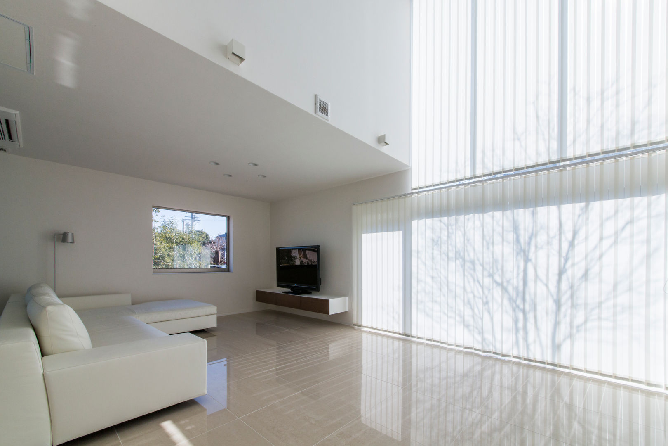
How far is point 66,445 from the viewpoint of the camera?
2.08 meters

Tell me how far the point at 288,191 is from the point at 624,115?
4.97 m

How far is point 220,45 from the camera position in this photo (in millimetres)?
2301

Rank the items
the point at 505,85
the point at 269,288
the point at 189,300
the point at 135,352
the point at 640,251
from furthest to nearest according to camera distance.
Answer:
the point at 269,288
the point at 189,300
the point at 505,85
the point at 640,251
the point at 135,352

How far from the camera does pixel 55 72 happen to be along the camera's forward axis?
2326 mm

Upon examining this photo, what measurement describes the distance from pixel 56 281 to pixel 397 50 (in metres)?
5.85

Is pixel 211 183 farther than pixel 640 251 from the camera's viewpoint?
Yes

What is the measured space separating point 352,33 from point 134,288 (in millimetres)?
5055

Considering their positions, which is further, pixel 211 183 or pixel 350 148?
pixel 211 183

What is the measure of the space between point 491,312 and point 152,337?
3648 millimetres

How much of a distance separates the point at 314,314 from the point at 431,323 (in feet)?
8.46

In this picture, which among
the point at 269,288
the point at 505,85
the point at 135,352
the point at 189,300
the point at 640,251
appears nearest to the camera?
the point at 135,352

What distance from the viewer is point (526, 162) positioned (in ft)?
11.7

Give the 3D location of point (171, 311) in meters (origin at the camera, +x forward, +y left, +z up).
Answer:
(4.57, 2.37, -1.30)

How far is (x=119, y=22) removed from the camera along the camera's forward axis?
6.05ft

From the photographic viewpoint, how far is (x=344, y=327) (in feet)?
17.7

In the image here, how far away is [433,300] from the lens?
4.30 metres

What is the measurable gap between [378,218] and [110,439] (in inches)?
159

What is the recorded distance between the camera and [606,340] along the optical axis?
3.04 metres

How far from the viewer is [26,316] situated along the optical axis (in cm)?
262

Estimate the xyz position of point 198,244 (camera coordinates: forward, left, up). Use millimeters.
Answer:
(6215, 2688, -430)

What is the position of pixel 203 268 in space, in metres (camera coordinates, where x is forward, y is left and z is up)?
(6.27, 2.60, -0.90)

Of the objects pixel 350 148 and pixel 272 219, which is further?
pixel 272 219
